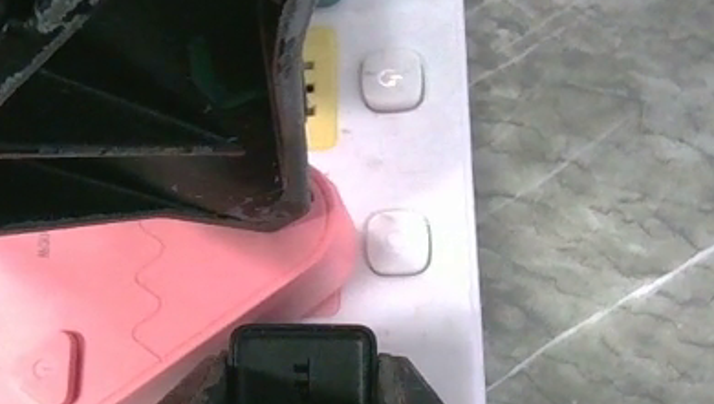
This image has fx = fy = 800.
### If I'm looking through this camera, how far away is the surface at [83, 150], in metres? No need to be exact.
Maybe 0.11 m.

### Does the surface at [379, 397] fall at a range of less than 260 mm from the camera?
yep

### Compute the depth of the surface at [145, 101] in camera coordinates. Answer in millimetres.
That's 111 mm.

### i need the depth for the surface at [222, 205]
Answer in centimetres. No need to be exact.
It's 14 cm away.

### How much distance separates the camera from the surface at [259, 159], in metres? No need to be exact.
It's roughly 0.13 m from the lens.

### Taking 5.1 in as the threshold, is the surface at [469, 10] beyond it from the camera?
yep

